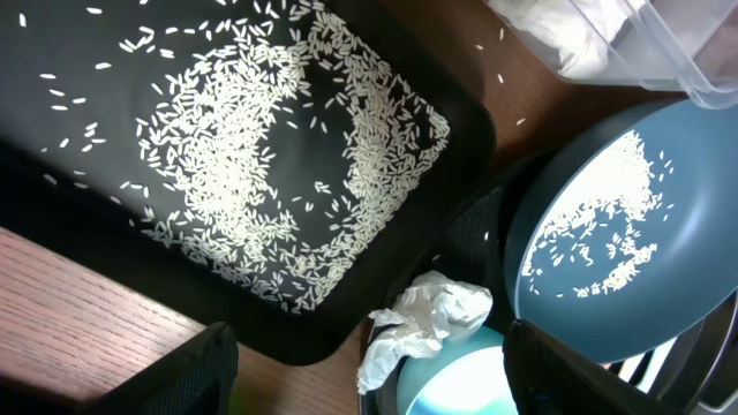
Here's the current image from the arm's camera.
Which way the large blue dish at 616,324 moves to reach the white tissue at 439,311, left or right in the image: left.
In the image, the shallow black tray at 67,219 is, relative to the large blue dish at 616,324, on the left.
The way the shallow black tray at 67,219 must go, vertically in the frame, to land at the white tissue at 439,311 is down.
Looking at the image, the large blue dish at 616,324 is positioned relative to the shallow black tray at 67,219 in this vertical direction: down.
